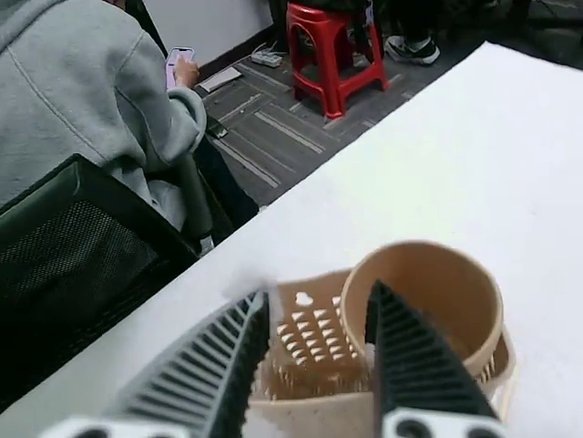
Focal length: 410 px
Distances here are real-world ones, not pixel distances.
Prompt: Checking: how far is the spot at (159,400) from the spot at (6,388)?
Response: 2.2 ft

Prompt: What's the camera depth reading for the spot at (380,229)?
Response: 1.5 ft

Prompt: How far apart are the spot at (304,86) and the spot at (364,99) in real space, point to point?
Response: 0.9 ft

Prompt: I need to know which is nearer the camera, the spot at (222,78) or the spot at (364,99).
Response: The spot at (364,99)

